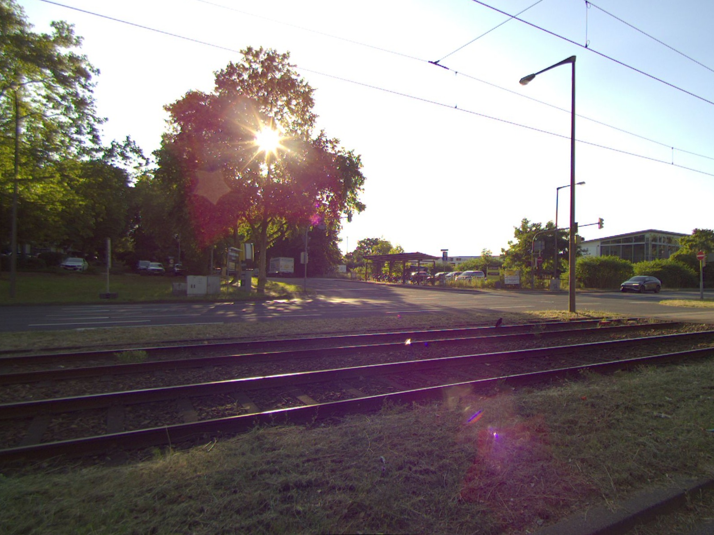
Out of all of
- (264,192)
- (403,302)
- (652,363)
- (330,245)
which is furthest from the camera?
(330,245)

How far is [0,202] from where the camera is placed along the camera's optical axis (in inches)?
1357

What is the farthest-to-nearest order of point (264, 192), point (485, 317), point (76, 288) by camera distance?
point (264, 192), point (76, 288), point (485, 317)

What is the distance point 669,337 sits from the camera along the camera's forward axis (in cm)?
1088

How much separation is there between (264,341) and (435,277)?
4608 cm

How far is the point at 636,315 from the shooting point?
51.6 feet

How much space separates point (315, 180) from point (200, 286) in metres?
13.0

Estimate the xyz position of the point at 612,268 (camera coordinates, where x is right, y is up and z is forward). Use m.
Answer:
(29.99, -0.09, 50.76)

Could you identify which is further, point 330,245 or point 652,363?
point 330,245

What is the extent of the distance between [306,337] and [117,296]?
18435 millimetres

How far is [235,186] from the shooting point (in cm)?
3673

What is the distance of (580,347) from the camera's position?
30.3 feet

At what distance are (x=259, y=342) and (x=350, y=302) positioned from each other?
42.0 feet

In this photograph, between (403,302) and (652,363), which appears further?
(403,302)

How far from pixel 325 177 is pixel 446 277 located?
1713 cm

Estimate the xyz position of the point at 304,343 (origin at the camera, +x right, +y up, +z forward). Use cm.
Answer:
(-115, -160, 960)

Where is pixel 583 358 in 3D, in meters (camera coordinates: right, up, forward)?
(4.18, -1.62, 8.01)

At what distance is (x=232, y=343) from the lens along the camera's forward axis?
917 centimetres

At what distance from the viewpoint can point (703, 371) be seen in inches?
240

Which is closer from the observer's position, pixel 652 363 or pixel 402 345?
pixel 652 363

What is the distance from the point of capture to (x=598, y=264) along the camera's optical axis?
164ft

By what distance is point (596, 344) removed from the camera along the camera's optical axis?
956cm

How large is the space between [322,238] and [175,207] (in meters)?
37.4
